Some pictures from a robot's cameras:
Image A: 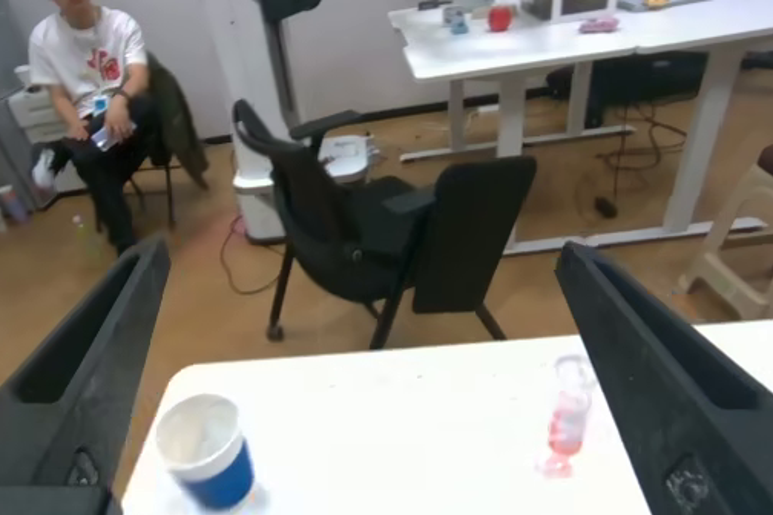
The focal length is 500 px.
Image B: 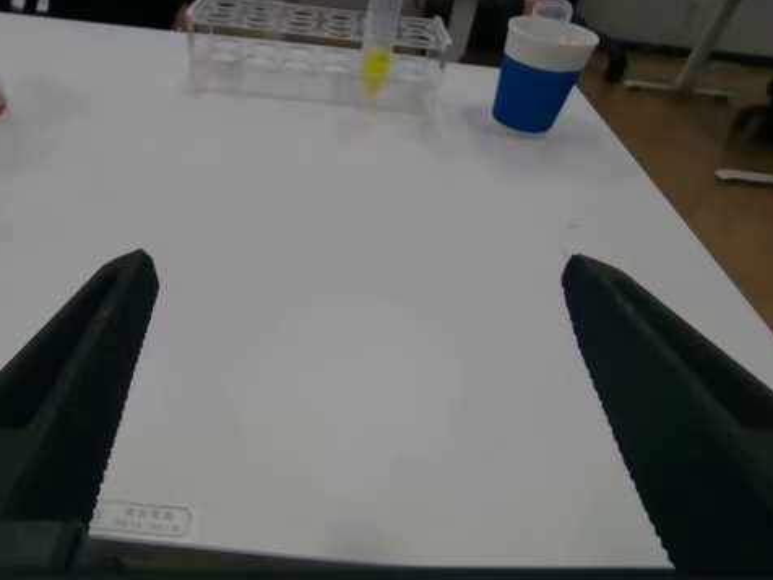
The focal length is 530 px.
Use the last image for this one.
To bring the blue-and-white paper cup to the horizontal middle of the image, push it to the left.
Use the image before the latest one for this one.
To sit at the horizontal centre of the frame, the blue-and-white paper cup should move right.
